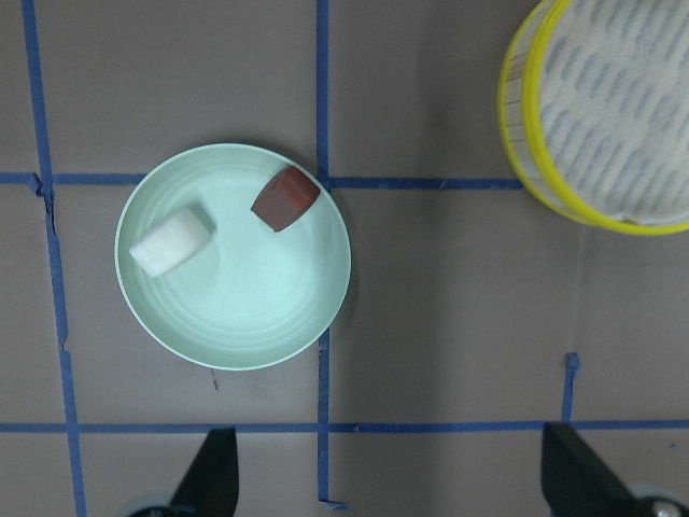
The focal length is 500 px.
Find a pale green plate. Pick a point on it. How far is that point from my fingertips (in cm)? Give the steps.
Where the fingertips would meet: at (386, 439), depth ~ 16.0 cm
Pale green plate: at (262, 291), depth ~ 45.3 cm
Ahead = object depth - fingertip depth = 45.3 - 16.0 = 29.3 cm
Right of the fingertips ~ -9.0 cm
Down from the fingertips ~ -3.0 cm
Straight-line distance = sqrt(ahead**2 + right**2 + down**2) = sqrt(29.3**2 + (-9.0)**2 + (-3.0)**2) = 30.8 cm
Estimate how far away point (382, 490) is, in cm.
50.7
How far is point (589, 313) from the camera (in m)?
0.476
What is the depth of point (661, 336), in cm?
48.4
